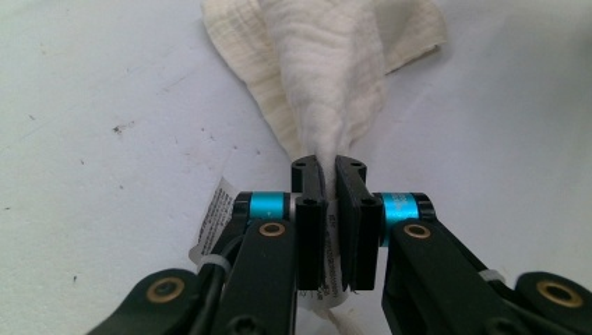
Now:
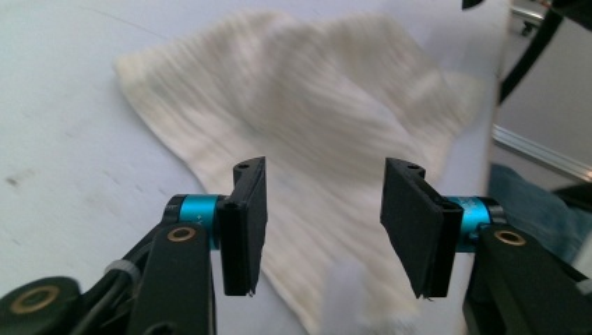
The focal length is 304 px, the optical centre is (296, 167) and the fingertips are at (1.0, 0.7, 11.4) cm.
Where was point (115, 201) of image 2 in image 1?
[211, 157]
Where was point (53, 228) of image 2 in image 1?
[154, 177]
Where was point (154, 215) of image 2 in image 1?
[248, 173]
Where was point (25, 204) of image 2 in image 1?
[128, 152]
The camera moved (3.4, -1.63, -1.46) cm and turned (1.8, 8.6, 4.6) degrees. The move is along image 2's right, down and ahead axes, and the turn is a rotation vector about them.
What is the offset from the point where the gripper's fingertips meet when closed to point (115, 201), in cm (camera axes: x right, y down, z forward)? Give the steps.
Same point in image 1: (211, 157)
Lens distortion: small
Without the rotation = (211, 157) rotated by (-1.8, -8.6, -4.6) degrees = (159, 175)
Shift in x = 159 - 115 = 44 px
Pixels from centre = 159 - 296 = -137 px
Depth = (focal length × move right - pixels from centre × move ahead) / shift = (304 × 3.4 - (-137) × (-1.46)) / 44 = (1033.6 - 200.02) / 44 = 833.58 / 44 = 18.9 cm
Right of the camera = (x - centre x) × depth / focal length = (115 - 296) × 18.9 / 304 = -11.3 cm
Down from the camera = (y - centre y) × depth / focal length = (201 - 167) × 18.9 / 304 = 2.1 cm
Offset = (right, down, depth) - fingertips = (-11.3, 2.1, 18.9) - (1.0, 0.7, 11.4) = (-12.3, 1.4, 7.5) cm
Between the fingers? no
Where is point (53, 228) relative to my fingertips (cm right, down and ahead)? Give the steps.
Same point in image 1: (154, 177)
Lens distortion: small
Without the rotation = (154, 177) rotated by (-1.8, -8.6, -4.6) degrees = (95, 202)
Shift in x = 95 - 53 = 42 px
Pixels from centre = 95 - 296 = -201 px
Depth = (focal length × move right - pixels from centre × move ahead) / shift = (304 × 3.4 - (-201) × (-1.46)) / 42 = (1033.6 - 293.46) / 42 = 740.14 / 42 = 17.6 cm
Right of the camera = (x - centre x) × depth / focal length = (53 - 296) × 17.6 / 304 = -14.1 cm
Down from the camera = (y - centre y) × depth / focal length = (228 - 167) × 17.6 / 304 = 3.5 cm
Offset = (right, down, depth) - fingertips = (-14.1, 3.5, 17.6) - (1.0, 0.7, 11.4) = (-15.1, 2.8, 6.2) cm
Between the fingers? no
